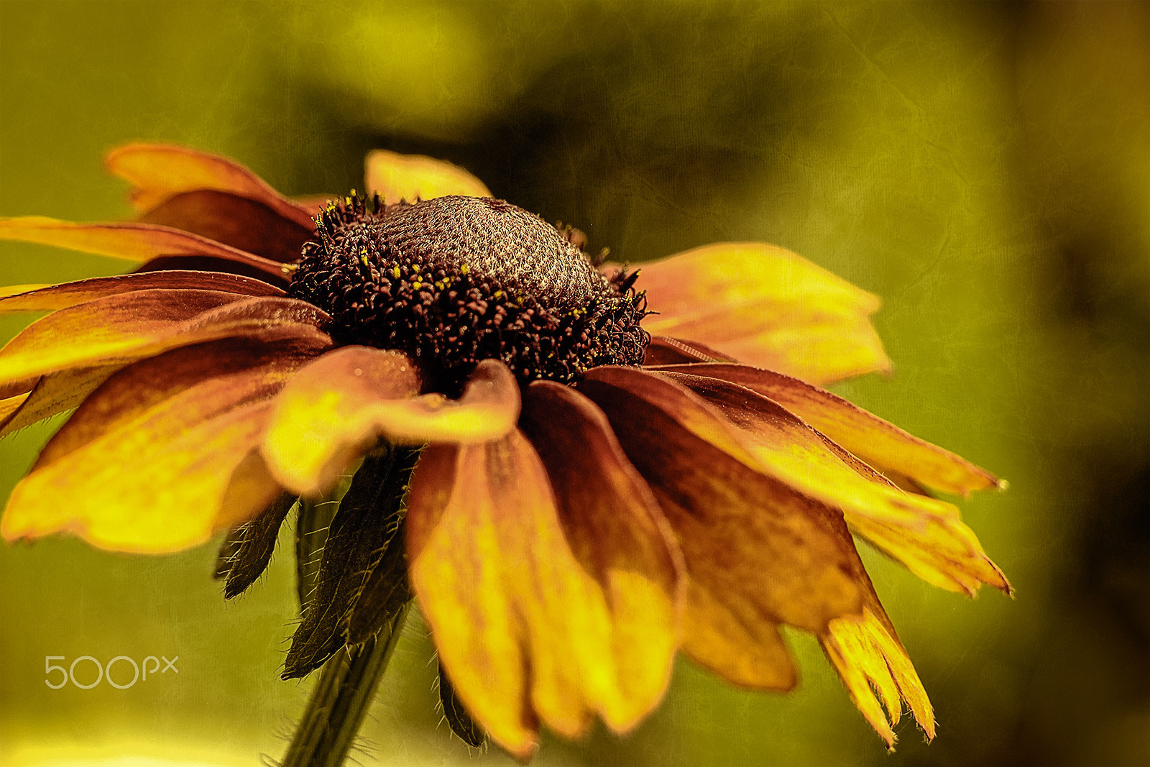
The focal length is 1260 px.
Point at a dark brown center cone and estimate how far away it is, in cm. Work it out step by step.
Position in the image: (468, 289)
Edge pixels: (302, 254), (647, 337)
Size in the image = √((647 − 302)² + (337 − 254)²) = 355 px
Real size ≈ 2.5 cm
Depth = focal length × real size ÷ size in the image = 1260 × 2.5 ÷ 355 = 8.9 cm
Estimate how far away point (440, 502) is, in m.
0.07
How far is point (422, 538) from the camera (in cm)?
6.9
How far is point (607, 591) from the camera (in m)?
0.07
